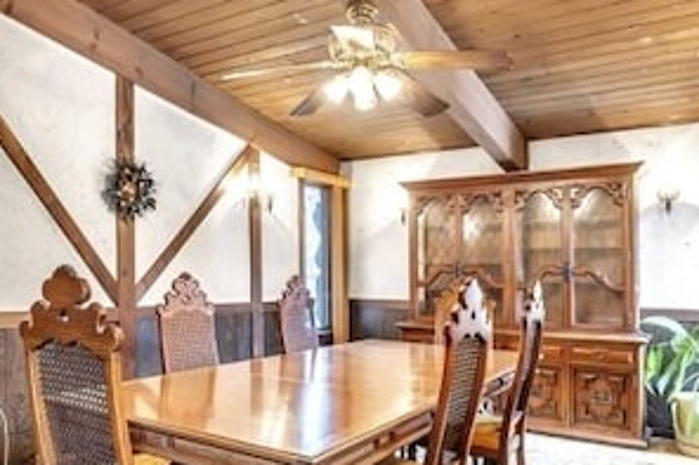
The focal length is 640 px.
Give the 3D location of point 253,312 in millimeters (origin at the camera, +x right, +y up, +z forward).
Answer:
(-850, -700, 5350)

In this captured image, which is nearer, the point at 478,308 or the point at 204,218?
the point at 478,308

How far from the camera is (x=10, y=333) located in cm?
337

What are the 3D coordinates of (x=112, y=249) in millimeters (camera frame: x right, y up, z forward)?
(-1590, -114, 4025)

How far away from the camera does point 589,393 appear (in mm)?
4766

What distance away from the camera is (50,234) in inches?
143

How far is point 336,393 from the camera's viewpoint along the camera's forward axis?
2.37 meters

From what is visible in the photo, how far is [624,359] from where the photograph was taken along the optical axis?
4.67 metres

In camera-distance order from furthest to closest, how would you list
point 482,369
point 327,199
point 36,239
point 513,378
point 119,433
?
point 327,199 > point 36,239 > point 513,378 > point 482,369 > point 119,433

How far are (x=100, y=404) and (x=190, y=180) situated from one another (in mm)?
3364

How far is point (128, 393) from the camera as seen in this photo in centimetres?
226

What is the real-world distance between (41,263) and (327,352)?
1.78 metres

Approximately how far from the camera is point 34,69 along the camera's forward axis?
3555 millimetres

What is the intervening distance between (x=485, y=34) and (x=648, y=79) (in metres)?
1.28

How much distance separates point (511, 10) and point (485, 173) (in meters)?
2.19

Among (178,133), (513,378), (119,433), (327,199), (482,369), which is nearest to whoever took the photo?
(119,433)

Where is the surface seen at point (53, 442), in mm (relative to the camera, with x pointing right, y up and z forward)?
(-831, -589, 1634)

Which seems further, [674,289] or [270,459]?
[674,289]

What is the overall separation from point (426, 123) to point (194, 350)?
3087 millimetres

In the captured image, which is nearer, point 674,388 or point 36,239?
point 36,239

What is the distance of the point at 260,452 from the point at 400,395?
856 mm

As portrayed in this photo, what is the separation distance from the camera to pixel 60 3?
3607 millimetres

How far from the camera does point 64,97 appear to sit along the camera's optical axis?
3738 mm
